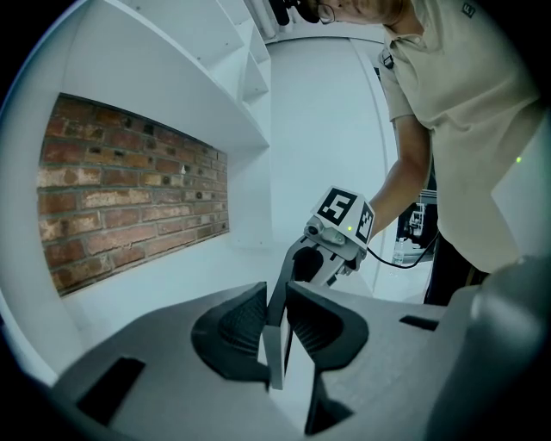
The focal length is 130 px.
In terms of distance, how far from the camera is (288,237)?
0.940 metres

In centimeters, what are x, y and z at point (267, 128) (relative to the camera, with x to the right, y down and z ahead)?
(-4.9, -43.6, 55.4)

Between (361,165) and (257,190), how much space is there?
723 mm

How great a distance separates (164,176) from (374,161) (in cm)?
118.6

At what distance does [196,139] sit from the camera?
1.684 ft

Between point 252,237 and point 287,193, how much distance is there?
0.416 metres

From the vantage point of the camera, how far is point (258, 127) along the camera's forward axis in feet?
1.465

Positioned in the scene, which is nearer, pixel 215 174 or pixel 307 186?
pixel 215 174

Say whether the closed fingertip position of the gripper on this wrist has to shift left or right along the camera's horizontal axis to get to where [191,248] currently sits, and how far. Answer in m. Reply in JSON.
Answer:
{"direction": "left", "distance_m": 0.341}

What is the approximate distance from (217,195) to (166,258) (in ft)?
1.498

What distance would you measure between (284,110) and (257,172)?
0.660 meters

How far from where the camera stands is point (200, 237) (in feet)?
1.927

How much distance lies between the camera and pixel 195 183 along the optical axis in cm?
54.7

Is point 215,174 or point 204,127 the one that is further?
point 215,174

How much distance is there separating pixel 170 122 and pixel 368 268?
4.406 ft

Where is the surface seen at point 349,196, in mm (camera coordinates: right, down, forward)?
(105, -33, 175)

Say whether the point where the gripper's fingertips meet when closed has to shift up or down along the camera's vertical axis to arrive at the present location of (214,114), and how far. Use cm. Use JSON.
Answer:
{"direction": "up", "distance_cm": 36.6}

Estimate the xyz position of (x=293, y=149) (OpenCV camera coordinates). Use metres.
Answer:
(0.111, -0.495, 0.856)

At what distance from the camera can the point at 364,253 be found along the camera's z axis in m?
0.184

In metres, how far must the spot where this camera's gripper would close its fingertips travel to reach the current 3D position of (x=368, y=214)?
0.155

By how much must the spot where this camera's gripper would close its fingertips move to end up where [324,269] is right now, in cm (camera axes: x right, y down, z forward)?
(6.1, 2.1, 7.0)

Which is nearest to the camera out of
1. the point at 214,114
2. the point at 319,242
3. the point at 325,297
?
the point at 325,297

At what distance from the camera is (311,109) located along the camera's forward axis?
2.583 feet

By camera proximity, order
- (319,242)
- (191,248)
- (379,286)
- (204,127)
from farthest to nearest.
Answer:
1. (379,286)
2. (191,248)
3. (204,127)
4. (319,242)

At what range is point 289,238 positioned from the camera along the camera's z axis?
36.97 inches

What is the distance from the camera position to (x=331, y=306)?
64mm
